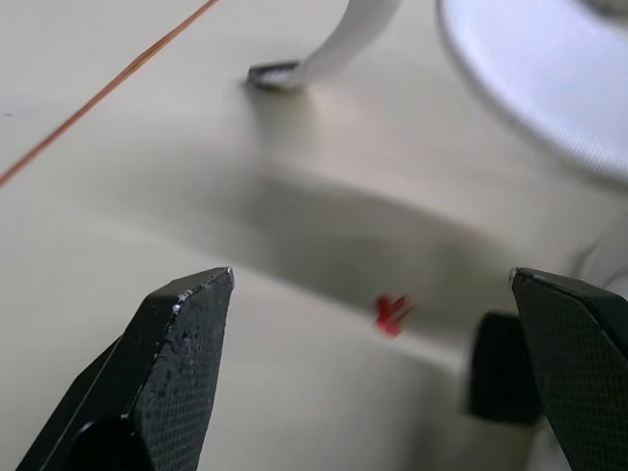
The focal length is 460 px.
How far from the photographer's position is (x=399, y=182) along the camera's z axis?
5.32 inches

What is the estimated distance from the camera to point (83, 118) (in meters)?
0.14

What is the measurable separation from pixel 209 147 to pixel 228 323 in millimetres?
60

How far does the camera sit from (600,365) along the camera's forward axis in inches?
2.56

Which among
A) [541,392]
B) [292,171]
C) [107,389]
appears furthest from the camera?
[292,171]

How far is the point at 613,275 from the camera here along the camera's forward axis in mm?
106

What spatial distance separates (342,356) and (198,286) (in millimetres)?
38

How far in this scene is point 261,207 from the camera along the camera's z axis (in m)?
0.13

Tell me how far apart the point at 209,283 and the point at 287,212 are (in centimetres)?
4.2

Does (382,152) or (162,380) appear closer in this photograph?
(162,380)

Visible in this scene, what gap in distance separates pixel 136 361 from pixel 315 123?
10.3 centimetres

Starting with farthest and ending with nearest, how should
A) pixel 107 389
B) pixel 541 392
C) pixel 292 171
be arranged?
pixel 292 171 > pixel 541 392 > pixel 107 389

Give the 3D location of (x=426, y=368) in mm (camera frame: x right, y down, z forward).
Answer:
(25, 30, 101)

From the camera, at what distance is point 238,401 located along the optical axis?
0.09 meters

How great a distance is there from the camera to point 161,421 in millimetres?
62

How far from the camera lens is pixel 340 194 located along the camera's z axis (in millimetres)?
132

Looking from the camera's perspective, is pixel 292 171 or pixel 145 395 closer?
pixel 145 395

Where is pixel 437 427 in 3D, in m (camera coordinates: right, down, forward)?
(0.026, 0.040, 0.092)

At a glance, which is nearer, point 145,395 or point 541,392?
point 145,395

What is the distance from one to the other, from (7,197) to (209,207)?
2.12 inches

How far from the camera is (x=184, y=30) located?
176mm

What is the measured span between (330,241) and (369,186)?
23 mm

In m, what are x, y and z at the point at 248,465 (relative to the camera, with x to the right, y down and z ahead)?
(-0.012, 0.042, 0.082)
